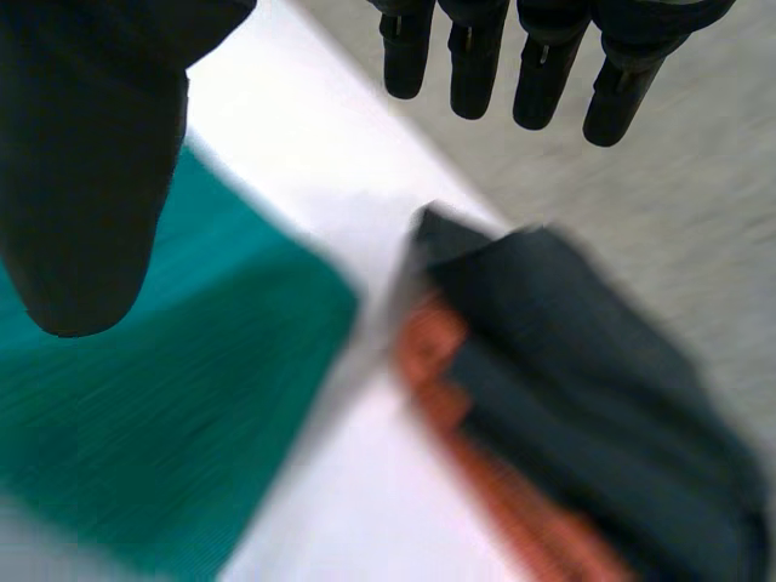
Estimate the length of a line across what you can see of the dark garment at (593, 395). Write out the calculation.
Actual size ~ 10.1 cm
Edge pixels: (520, 469), (658, 331)
Size in the image = sqrt((658 - 520)**2 + (469 - 331)**2) = 195 px
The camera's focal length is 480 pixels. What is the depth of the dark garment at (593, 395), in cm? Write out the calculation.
Depth = focal length * actual size / size in the image = 480 * 10.1 / 195 = 24.9 cm
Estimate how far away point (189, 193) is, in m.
0.26
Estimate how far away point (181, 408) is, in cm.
18.7
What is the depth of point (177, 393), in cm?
18.9
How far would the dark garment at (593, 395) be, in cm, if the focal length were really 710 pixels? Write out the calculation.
Depth = focal length * actual size / size in the image = 710 * 10.1 / 195 = 36.8 cm
